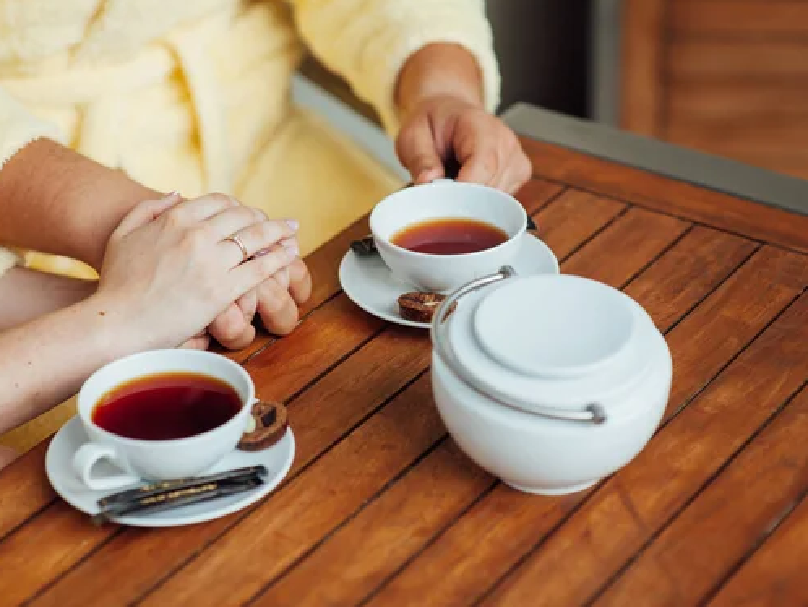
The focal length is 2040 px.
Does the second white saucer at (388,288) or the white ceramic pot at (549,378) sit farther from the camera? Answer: the second white saucer
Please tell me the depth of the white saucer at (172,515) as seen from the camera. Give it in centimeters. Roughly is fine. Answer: 119 cm
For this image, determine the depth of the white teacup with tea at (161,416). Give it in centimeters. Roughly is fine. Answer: 122 cm
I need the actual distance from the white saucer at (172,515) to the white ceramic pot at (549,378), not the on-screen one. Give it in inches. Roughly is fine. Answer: 9 in
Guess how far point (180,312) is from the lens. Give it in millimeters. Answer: 1330 mm
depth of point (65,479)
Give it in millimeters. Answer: 1220 mm
